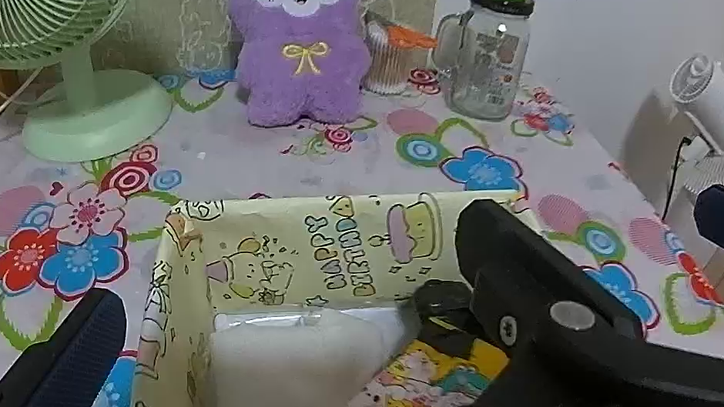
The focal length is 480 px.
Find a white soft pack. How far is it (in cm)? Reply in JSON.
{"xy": [292, 390], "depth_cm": 24.1}
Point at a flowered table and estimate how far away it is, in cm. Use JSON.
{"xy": [253, 159], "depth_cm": 43.4}
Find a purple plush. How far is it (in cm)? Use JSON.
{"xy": [299, 36], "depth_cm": 45.0}
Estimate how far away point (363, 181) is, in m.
0.414
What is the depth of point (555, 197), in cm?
40.3
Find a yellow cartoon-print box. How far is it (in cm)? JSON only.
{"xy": [161, 359], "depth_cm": 16.9}
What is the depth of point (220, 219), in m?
0.238
